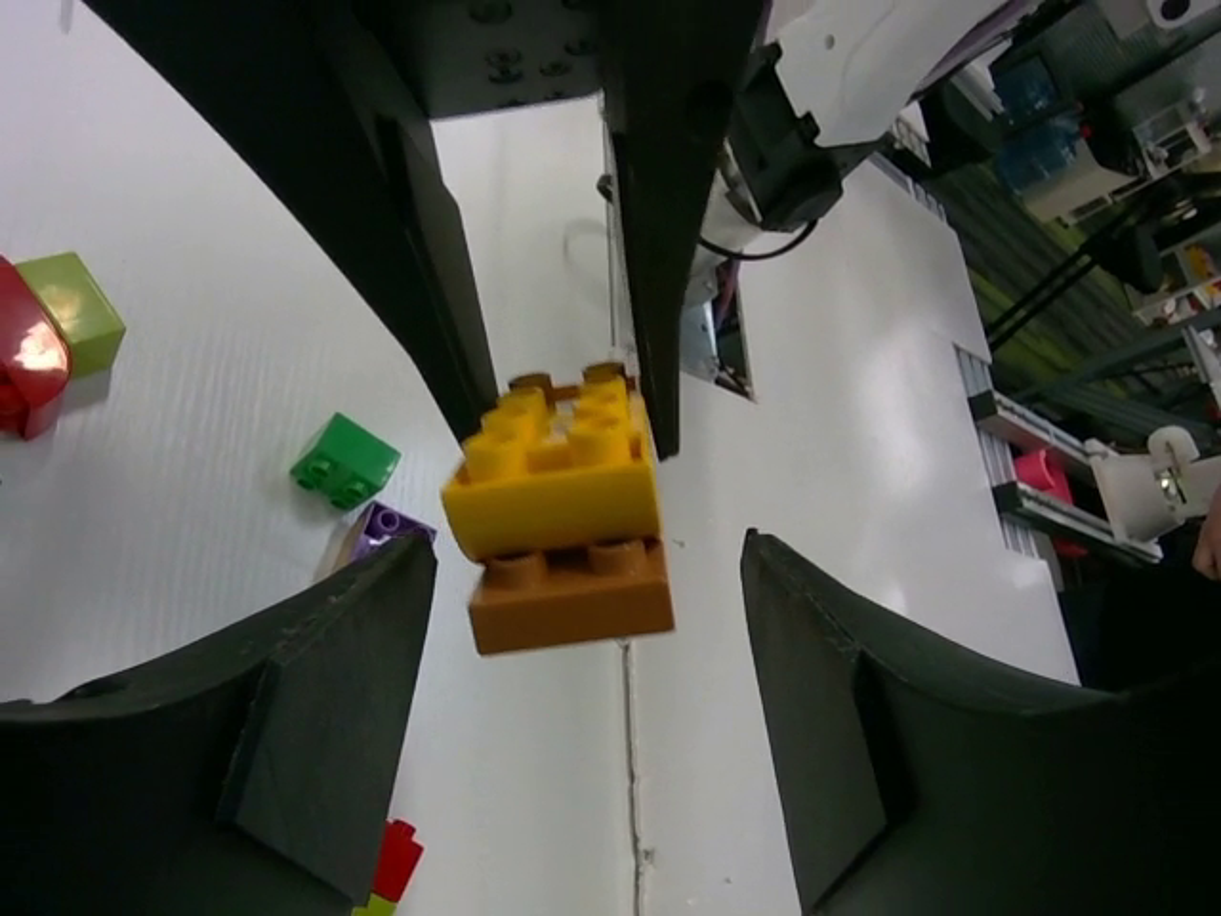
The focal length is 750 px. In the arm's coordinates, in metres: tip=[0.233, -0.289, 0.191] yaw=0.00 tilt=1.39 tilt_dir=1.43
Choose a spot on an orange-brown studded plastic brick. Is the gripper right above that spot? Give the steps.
Orange-brown studded plastic brick: pixel (603, 590)
Going straight down, the gripper lands at: (301, 692)
Offset right in the image ≈ -0.014 m (measured parallel to the ground, though from here the point appears right of the landing spot)
Offset up in the image ≈ -0.018 m (measured parallel to the ground, though from here the point appears above the landing spot)
Image right, in the arm's axes = (cos(yaw), sin(yaw)) = (cos(0.00), sin(0.00)) = (1.000, 0.000)
Image up, in the arm's axes = (-sin(yaw), cos(yaw)) = (0.000, 1.000)
Move = offset right × image right + offset up × image up = -0.014 × (1.000, 0.000) + (-0.018) × (0.000, 1.000) = (-0.014, -0.018) m
Goal = tip + move = (0.233, -0.289) + (-0.014, -0.018) = (0.219, -0.307) m
Length of the move = √((-0.014)² + (-0.018)²) = 0.023 m
Lined up (within 0.02 m)? 0.023 ≥ 0.02, so no
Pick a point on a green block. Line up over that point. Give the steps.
Green block: pixel (62, 281)
Going straight down, the gripper lands at: (301, 692)
Offset right in the image ≈ -0.112 m
Offset up in the image ≈ 0.118 m
Image right, in the arm's axes = (cos(yaw), sin(yaw)) = (cos(0.00), sin(0.00)) = (1.000, 0.000)
Image up, in the arm's axes = (-sin(yaw), cos(yaw)) = (0.000, 1.000)
Move = offset right × image right + offset up × image up = -0.112 × (1.000, 0.000) + 0.118 × (0.000, 1.000) = (-0.112, 0.118) m
Goal = tip + move = (0.233, -0.289) + (-0.112, 0.118) = (0.121, -0.171) m
Length of the move = √((-0.112)² + 0.118²) = 0.163 m
Already lined up (within 0.02 m)? 0.163 ≥ 0.02, so no
